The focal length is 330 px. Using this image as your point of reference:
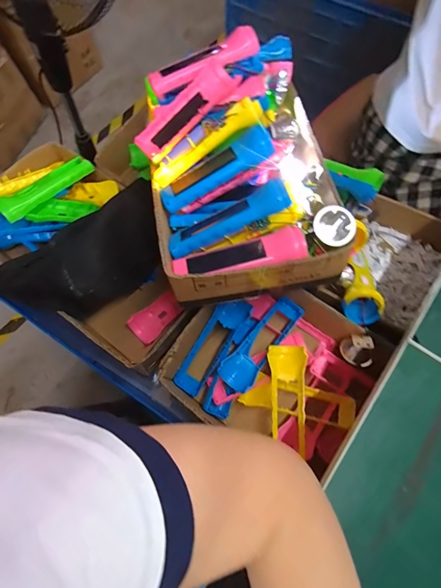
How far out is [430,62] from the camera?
0.453 meters

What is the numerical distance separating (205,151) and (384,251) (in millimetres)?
362

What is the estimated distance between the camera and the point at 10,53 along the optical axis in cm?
118.4

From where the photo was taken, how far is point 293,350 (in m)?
0.455

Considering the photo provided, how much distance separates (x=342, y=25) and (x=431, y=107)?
630mm

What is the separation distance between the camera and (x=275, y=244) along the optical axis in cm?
37.9

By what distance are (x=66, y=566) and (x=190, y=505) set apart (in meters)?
0.063

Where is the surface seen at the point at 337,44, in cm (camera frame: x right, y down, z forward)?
(33.5, -71.1, 93.4)

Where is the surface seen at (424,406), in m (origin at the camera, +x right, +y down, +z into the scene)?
(0.192, 0.106, 0.309)

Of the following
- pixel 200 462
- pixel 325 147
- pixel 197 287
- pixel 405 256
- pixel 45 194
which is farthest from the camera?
pixel 325 147

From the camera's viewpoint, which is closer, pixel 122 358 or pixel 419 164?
pixel 122 358

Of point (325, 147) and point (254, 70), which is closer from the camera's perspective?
point (254, 70)

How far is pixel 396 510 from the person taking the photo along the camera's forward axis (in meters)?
0.283

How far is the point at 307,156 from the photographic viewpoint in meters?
0.465

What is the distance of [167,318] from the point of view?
524 mm

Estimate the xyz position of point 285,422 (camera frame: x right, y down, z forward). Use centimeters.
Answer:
(9.1, 17.9, 45.6)

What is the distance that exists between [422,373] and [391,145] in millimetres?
404

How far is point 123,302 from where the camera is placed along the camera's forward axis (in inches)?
21.96

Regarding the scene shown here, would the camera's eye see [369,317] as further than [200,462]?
Yes

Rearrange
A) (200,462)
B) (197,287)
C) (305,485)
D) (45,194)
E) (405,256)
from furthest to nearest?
(405,256) → (45,194) → (197,287) → (305,485) → (200,462)

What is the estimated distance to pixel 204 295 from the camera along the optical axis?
1.264ft

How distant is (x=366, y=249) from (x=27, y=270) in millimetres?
537

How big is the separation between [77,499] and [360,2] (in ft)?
3.858
